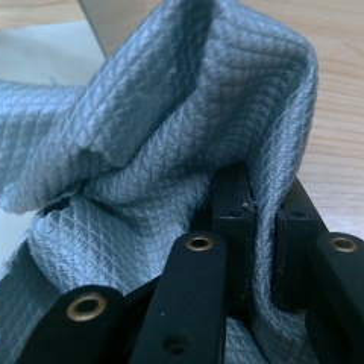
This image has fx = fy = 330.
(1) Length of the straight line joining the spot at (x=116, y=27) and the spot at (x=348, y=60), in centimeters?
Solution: ~12.1 centimeters
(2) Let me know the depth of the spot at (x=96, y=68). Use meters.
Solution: Approximately 0.167 meters.
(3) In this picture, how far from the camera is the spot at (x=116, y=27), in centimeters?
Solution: 18.1 centimeters or so.
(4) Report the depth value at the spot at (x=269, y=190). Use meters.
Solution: Around 0.083 meters.
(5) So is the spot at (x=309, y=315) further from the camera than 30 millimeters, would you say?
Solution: Yes
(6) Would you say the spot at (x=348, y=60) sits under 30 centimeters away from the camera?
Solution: Yes
